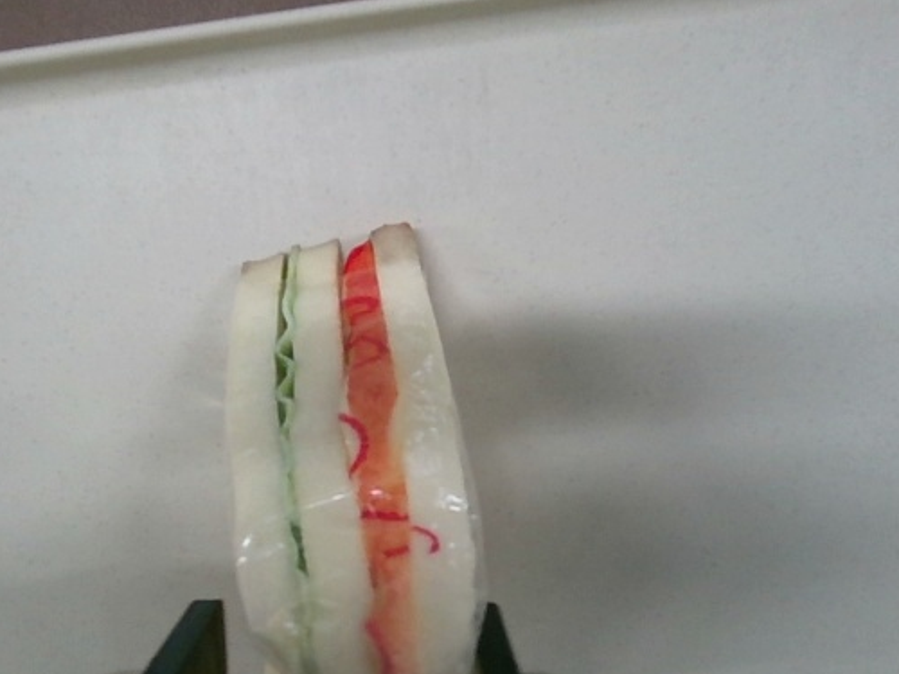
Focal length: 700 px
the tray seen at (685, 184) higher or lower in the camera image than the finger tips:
Higher.
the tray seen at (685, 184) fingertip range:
14.4 centimeters.
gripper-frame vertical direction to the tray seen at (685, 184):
Up.
